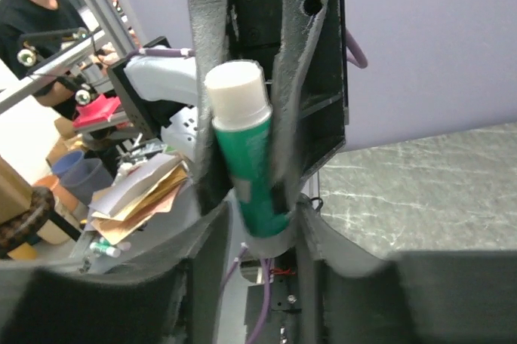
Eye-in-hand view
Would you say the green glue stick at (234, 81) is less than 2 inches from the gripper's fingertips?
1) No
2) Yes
1
